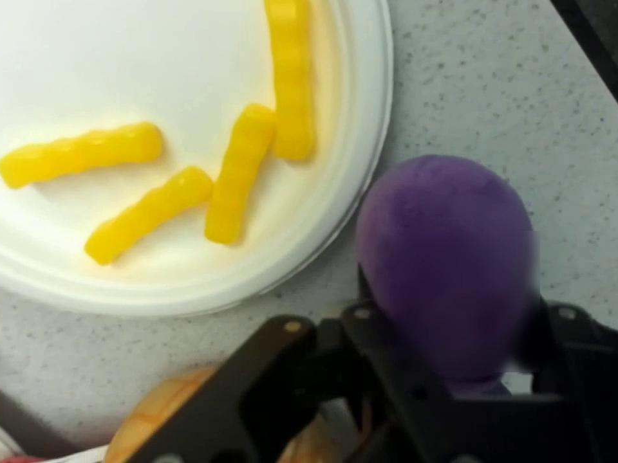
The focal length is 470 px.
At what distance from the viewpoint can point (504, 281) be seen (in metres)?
0.14

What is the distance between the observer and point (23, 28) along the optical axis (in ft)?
0.50

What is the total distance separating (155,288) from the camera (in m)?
0.18

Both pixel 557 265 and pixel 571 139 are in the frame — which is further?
pixel 557 265

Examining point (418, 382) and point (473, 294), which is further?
point (473, 294)

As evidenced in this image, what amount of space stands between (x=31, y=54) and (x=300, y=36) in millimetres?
86

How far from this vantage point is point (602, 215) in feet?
0.58

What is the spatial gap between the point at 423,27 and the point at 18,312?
0.20 metres

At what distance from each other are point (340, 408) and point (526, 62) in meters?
0.17

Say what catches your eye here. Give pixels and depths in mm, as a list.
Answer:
- purple plushie (445, 231): 137 mm

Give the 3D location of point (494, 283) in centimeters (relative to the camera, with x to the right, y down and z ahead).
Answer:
(5.5, 1.5, 13.7)

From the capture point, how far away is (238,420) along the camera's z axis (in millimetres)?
89

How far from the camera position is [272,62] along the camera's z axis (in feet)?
0.47

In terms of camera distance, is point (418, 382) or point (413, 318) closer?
point (418, 382)

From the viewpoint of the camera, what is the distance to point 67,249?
182mm

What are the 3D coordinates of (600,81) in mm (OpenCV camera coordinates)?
(99, -51, 154)

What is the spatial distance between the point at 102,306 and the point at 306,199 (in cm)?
8.7

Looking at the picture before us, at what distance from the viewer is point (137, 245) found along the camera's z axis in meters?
0.18
